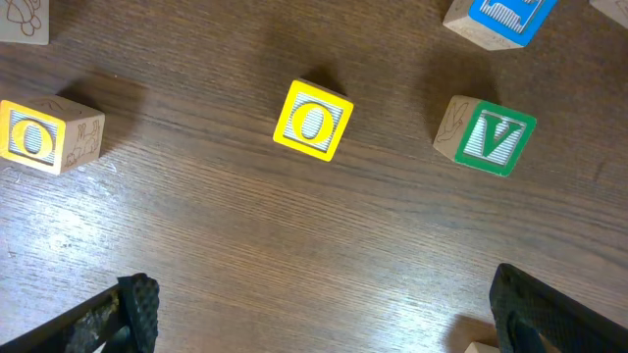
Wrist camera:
Ignore everything else; how wide is the block near column 485, row 130? (in centimetres)
roughly 4.1cm
The block near column 485, row 130 — depth? (in centimetres)
Somewhere near 14.7cm.
